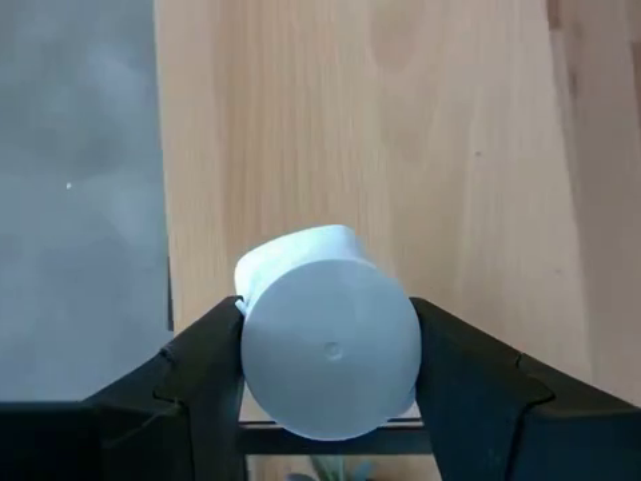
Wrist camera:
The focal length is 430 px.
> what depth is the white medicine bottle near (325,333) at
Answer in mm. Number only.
88
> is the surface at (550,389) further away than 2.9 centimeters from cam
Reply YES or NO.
YES
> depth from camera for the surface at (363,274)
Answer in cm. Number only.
8.8
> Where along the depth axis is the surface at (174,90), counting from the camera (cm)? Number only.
22.9
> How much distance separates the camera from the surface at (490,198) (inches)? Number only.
7.9
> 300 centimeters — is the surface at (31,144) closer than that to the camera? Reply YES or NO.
YES
